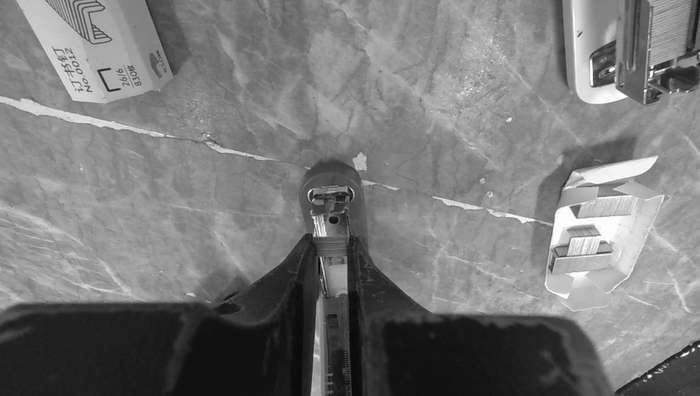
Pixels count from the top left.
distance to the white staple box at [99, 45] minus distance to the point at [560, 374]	7 centimetres
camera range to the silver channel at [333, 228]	16 centimetres
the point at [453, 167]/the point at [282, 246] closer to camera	The point at [453, 167]
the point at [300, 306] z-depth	8 centimetres
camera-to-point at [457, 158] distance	15 centimetres
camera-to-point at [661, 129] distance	14 centimetres
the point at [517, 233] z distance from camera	17 centimetres
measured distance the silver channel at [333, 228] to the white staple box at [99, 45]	10 centimetres
